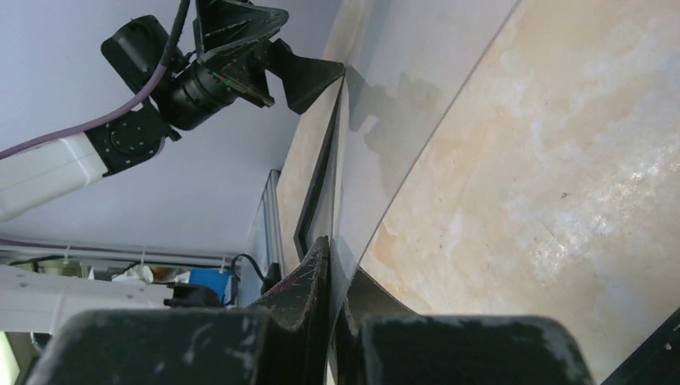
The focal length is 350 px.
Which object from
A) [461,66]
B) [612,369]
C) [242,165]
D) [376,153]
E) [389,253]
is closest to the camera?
[612,369]

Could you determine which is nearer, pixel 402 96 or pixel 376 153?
pixel 402 96

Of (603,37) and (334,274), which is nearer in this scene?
(334,274)

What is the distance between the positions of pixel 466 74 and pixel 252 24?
0.19 meters

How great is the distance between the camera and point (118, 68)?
366 millimetres

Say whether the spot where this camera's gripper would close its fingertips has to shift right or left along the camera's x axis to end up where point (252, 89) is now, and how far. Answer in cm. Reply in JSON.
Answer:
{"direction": "left", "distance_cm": 8.6}

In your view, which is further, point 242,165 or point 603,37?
point 242,165

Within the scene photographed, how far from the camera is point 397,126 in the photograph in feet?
0.90

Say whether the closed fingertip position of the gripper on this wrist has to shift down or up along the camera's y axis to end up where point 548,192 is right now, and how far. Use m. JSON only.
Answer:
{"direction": "up", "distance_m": 0.022}

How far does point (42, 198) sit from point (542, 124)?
449 mm

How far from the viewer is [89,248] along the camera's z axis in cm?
72.6

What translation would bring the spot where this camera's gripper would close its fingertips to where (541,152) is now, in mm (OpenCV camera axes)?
(96, -40, 8)

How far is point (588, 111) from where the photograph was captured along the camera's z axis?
5.50 inches

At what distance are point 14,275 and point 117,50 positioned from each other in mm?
265

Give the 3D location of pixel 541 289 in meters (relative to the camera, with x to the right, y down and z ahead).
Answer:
(0.087, 0.041, 0.148)

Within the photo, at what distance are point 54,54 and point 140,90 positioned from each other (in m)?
0.24

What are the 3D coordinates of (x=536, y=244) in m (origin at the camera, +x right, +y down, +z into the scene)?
(0.087, 0.022, 0.153)

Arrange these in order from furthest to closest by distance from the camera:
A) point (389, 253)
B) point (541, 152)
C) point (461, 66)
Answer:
point (389, 253), point (461, 66), point (541, 152)

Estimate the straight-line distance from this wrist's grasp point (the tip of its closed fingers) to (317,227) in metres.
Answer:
0.25

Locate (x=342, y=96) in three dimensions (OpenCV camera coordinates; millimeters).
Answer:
(2, -111, 391)

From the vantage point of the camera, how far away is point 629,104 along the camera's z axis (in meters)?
0.13

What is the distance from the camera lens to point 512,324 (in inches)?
1.28

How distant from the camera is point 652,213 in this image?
0.380ft

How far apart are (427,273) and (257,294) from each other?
1.571 feet

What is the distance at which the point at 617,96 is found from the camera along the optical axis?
0.428 ft

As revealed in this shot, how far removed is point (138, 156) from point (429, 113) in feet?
1.03

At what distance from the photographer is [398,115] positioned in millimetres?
276
